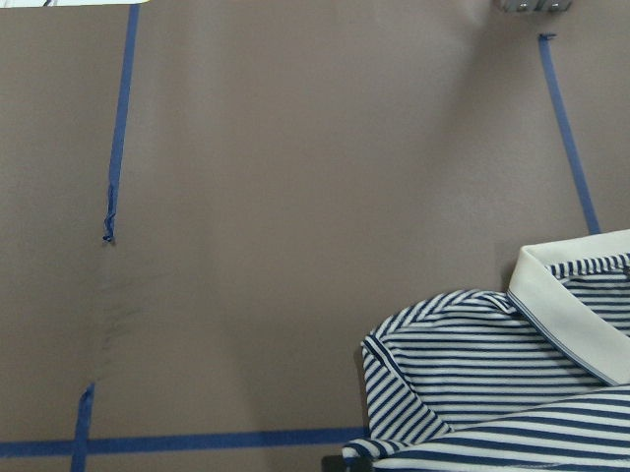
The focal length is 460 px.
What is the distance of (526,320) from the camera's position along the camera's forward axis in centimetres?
34.6

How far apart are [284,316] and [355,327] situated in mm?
55

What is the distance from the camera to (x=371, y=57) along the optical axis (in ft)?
1.43

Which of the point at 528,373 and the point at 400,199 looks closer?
the point at 528,373

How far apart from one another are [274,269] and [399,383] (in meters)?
0.13

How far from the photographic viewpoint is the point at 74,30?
1.461ft

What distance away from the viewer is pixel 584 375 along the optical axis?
1.106 ft

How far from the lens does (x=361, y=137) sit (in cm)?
40.6

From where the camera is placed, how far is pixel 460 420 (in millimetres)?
324

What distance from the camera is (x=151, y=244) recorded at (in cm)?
37.0

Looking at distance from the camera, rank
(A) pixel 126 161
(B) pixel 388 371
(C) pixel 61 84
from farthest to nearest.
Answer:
(C) pixel 61 84, (A) pixel 126 161, (B) pixel 388 371

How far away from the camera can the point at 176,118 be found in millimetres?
411

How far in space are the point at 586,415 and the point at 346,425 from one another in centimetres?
15.2

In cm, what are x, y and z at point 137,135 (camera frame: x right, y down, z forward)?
(-15.7, -9.2, 40.5)

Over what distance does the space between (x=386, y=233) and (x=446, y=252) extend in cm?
5.0

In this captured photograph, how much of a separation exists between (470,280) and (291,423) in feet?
0.57

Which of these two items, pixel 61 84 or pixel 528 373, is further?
pixel 61 84

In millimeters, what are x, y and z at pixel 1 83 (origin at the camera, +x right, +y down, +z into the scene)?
(-293, -145, 424)

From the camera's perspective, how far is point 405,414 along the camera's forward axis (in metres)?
0.32

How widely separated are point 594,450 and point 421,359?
0.383 feet

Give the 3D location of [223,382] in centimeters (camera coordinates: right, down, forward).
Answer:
(-6.7, 10.4, 33.3)

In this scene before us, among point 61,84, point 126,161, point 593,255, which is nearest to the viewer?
point 593,255

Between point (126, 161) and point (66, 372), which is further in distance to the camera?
point (126, 161)
